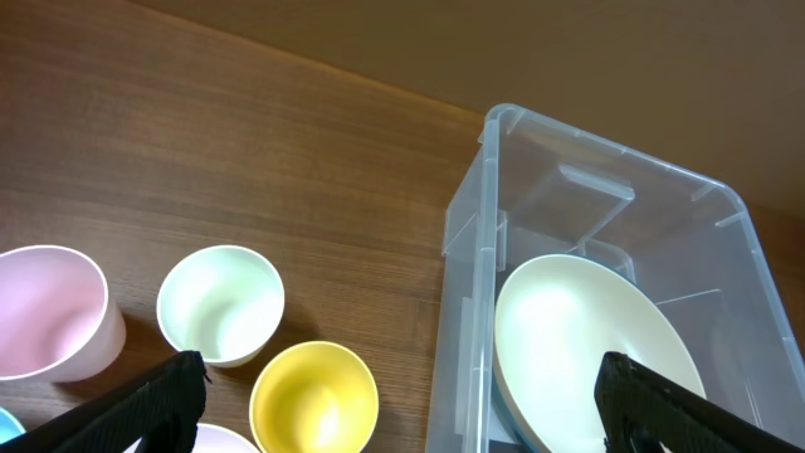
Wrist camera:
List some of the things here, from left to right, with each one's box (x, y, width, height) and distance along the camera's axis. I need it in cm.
- pink cup: [0, 245, 126, 138], 29.3 cm
- yellow cup: [249, 341, 130, 112], 31.5 cm
- clear plastic bin: [428, 104, 377, 349], 41.5 cm
- white plate: [494, 254, 210, 199], 41.4 cm

